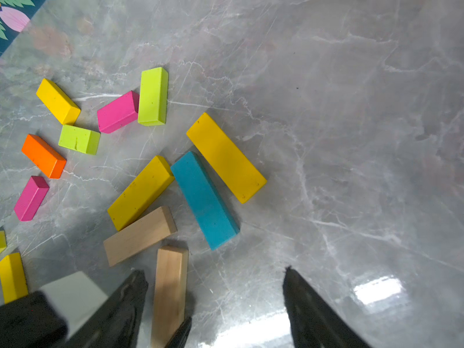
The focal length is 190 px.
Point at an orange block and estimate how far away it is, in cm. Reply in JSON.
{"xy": [43, 156], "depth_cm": 29.2}
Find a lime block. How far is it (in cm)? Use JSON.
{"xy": [152, 96], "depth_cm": 22.8}
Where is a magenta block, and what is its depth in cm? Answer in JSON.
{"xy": [117, 112], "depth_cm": 24.5}
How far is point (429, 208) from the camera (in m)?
0.140
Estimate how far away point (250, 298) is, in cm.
17.8
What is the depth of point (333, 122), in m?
0.167
